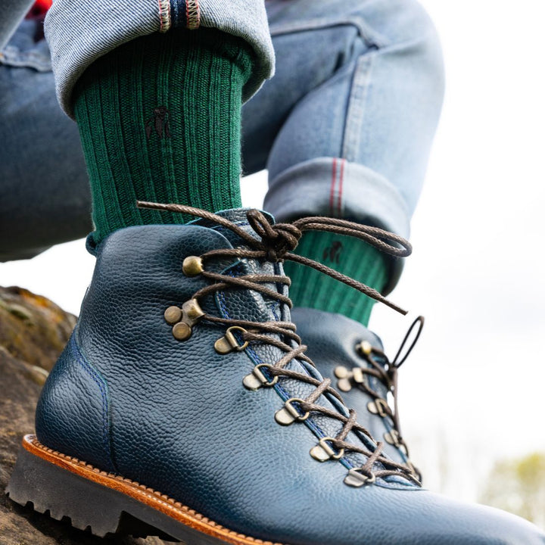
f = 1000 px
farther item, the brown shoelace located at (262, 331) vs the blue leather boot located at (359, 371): blue leather boot
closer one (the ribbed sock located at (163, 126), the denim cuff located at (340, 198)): ribbed sock
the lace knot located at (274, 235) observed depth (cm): 54
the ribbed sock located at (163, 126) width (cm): 10
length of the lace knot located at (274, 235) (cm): 3
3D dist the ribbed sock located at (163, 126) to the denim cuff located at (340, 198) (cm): 19
